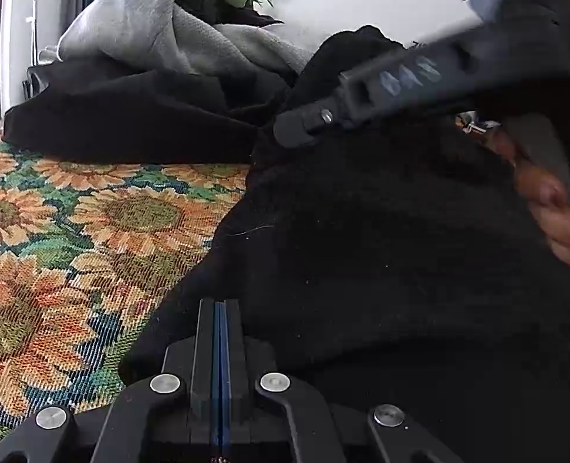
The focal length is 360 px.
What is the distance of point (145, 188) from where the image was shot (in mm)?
215

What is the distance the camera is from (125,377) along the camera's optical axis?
0.102 m

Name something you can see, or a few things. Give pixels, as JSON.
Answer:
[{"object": "black fuzzy garment", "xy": [385, 262]}]

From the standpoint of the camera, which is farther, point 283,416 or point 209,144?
point 209,144

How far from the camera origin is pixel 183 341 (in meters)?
0.099

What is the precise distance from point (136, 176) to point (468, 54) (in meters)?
0.211

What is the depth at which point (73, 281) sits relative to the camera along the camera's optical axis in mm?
130

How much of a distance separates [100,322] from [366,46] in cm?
37.3

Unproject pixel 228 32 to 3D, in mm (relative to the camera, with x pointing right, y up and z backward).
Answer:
(-51, 205, -329)

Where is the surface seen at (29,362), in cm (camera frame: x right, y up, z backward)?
(-8.5, -4.7, -9.4)

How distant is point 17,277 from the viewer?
0.120 m

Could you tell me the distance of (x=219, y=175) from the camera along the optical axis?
0.854ft

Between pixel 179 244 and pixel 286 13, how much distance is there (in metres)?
2.611

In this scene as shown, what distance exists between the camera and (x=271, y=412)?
0.248ft

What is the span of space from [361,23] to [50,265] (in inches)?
105.56

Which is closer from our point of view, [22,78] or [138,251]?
[138,251]

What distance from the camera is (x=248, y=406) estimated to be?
7.6cm
